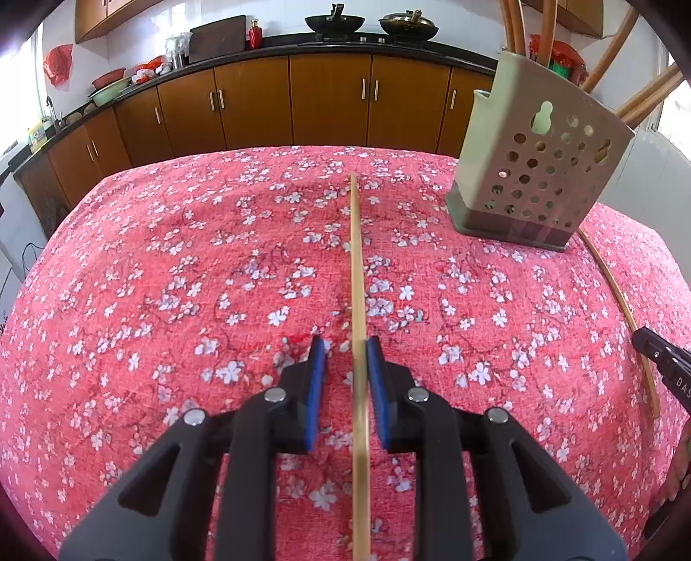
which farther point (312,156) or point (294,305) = point (312,156)
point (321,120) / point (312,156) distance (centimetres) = 109.9
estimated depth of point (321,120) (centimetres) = 113.6
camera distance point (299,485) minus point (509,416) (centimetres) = 2.5
